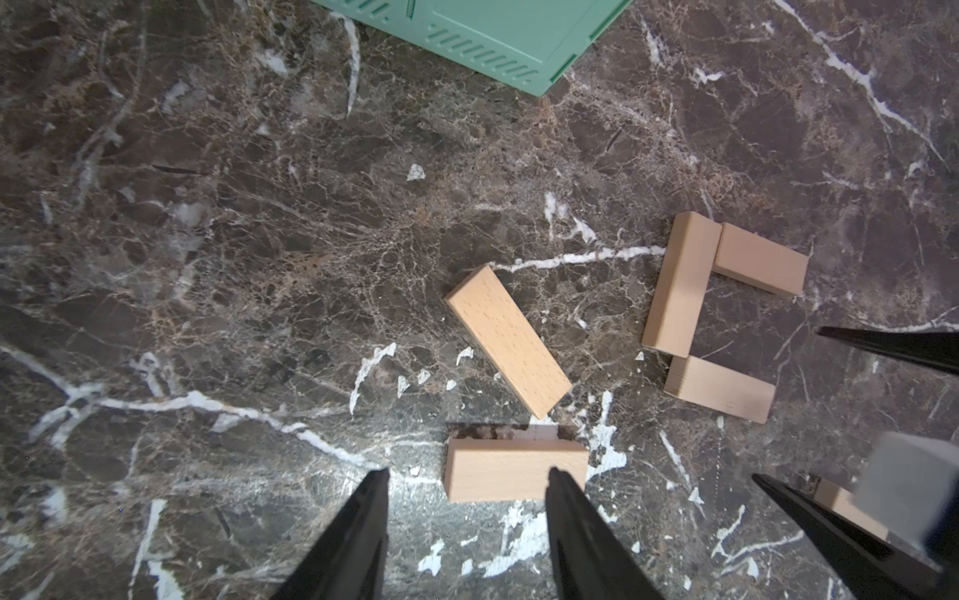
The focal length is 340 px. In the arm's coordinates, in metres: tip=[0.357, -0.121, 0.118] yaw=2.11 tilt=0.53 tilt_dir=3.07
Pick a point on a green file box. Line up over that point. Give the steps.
Green file box: pixel (482, 41)
Where the gripper would land: (412, 386)
Gap right in the image ≈ 0.033 m
Gap up in the image ≈ 0.169 m
Image right, in the arm's axes = (cos(yaw), sin(yaw)) = (cos(2.11), sin(2.11)) = (-0.513, 0.858)
Image up, in the arm's axes = (-sin(yaw), cos(yaw)) = (-0.858, -0.513)
Move = gap right * image right + gap up * image up = 0.033 * (-0.513, 0.858) + 0.169 * (-0.858, -0.513) = (-0.162, -0.058) m
Goal = tip + move = (0.357, -0.121) + (-0.162, -0.058) = (0.195, -0.179) m
Length of the move = sqrt((-0.162)^2 + (-0.058)^2) = 0.172 m
Lined up already (within 0.02 m)? 0.172 >= 0.02, so no
